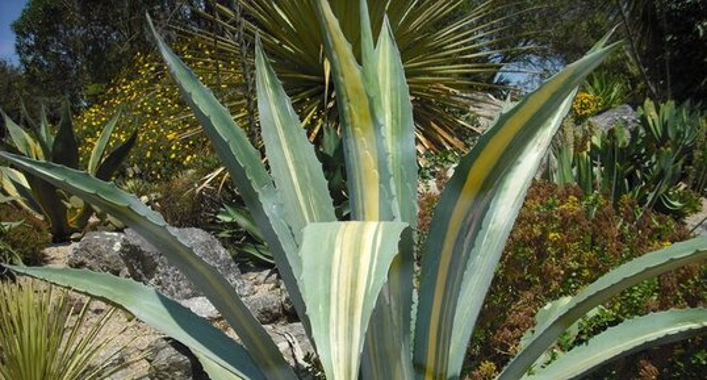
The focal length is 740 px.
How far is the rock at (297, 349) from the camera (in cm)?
317.4
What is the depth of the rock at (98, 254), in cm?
482.0
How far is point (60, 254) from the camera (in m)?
5.492
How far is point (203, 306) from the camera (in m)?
3.733
